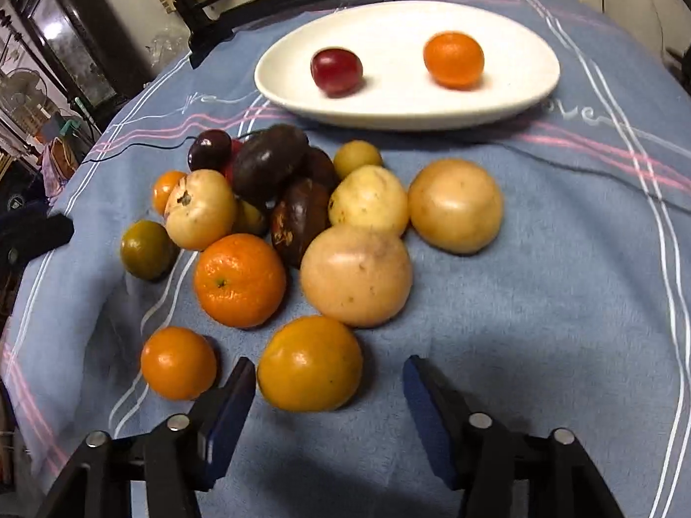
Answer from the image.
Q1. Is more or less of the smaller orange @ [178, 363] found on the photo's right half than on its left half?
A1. Less

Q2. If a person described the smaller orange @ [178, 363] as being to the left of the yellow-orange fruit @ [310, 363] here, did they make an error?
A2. No

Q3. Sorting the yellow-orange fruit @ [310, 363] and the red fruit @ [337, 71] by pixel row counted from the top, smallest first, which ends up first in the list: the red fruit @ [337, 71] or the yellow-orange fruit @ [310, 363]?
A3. The red fruit

